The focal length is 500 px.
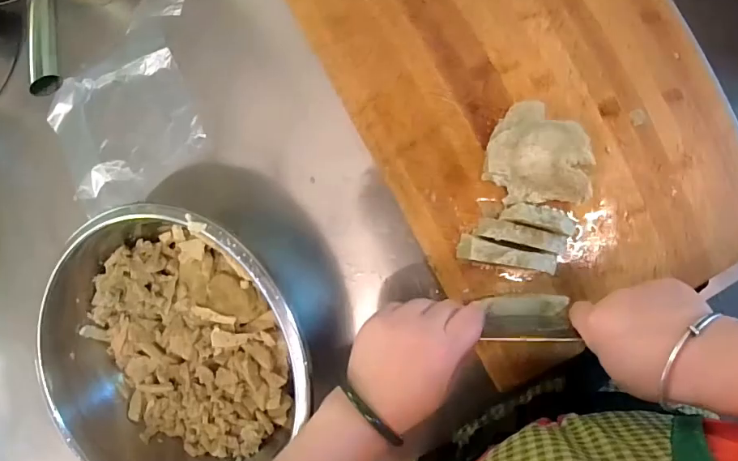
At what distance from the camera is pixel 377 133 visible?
0.417 metres

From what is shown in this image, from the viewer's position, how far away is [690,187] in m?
0.383

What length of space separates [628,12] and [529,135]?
0.169 metres

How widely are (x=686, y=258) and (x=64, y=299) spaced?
592 mm

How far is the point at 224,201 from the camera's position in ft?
1.555

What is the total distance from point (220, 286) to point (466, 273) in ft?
0.687

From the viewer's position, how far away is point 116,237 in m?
0.423

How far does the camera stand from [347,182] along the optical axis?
685 mm

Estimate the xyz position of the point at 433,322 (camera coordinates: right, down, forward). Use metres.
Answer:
(0.042, 0.061, 0.324)

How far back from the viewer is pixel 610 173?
395mm

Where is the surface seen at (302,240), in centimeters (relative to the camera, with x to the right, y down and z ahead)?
(-6.7, 0.9, 49.7)

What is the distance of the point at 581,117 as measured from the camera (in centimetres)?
39.7

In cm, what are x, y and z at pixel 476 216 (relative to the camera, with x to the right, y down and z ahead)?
(9.0, -1.3, 41.2)

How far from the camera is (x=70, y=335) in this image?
0.421 m

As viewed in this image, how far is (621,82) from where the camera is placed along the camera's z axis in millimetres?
391
